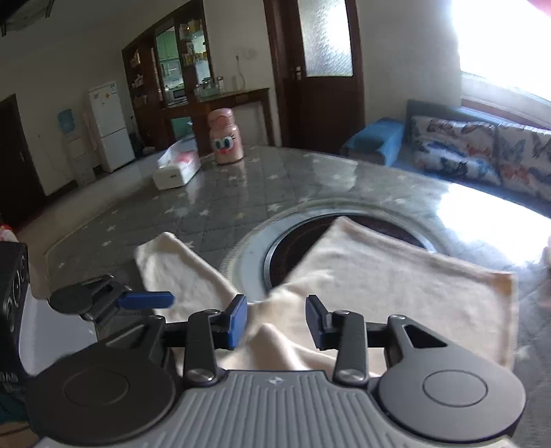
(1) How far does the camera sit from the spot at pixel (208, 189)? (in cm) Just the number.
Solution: 55.5
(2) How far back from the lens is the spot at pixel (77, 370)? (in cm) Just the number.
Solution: 4.5
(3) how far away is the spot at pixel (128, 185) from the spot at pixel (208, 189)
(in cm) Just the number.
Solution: 292.0
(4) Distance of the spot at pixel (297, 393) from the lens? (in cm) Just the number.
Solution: 5.0
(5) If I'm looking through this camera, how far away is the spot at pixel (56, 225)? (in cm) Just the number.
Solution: 229.6
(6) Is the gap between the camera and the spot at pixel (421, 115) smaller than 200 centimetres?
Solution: yes
